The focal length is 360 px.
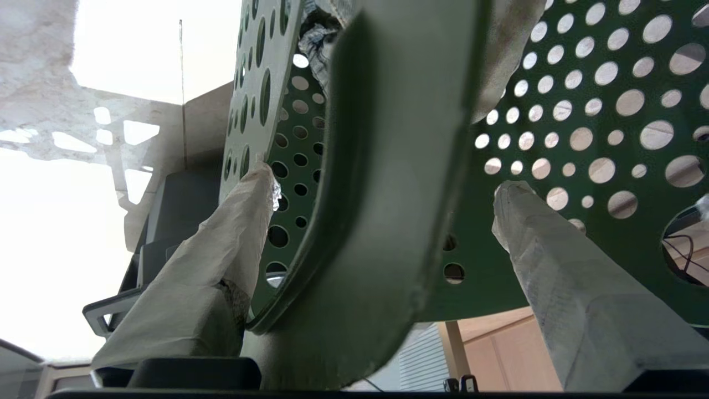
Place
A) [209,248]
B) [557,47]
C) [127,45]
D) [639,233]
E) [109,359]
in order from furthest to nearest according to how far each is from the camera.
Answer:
[127,45] → [557,47] → [639,233] → [209,248] → [109,359]

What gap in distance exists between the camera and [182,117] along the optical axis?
19.34 inches

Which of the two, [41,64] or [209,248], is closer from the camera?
[209,248]

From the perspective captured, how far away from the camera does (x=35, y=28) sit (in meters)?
0.367

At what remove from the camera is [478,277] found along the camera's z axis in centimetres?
29.1

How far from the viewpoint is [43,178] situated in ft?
1.822

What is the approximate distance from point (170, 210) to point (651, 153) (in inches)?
19.47

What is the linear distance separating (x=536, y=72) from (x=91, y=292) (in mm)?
1140

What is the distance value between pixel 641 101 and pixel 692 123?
0.104 ft

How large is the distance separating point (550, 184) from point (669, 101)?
0.259 ft

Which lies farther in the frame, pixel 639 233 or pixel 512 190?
pixel 639 233

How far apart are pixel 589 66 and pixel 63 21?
1.599ft

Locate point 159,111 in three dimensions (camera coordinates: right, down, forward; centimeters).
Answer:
(-25.8, -12.5, 47.7)

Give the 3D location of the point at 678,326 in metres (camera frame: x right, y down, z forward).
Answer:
(0.057, 0.021, 0.061)

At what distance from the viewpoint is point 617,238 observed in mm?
200

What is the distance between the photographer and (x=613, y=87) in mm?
237

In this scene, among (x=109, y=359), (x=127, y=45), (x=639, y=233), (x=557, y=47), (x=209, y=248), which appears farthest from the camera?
(x=127, y=45)

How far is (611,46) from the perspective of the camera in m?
0.238

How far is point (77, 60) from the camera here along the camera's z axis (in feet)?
1.317

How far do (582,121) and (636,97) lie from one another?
1.28 inches

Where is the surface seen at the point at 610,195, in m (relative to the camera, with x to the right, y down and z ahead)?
(0.153, -0.006, 0.209)

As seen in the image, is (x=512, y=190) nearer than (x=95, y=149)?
Yes

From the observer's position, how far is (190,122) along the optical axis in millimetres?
501
